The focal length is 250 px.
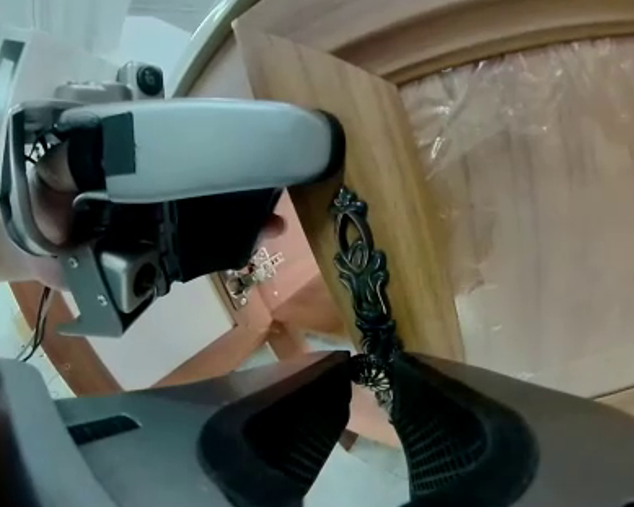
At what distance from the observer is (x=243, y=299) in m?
0.382

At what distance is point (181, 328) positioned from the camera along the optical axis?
31.5cm

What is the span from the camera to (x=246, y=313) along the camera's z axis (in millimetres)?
383

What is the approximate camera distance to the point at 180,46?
116.91 inches

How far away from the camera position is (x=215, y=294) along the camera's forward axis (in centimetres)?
35.6

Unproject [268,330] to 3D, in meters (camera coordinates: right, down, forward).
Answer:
(-0.082, 0.126, 0.407)

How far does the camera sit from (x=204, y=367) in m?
0.328

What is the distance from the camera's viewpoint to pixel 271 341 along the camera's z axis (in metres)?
0.423

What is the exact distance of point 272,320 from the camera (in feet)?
1.345

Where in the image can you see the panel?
(566, 201)

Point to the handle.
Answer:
[362,264]
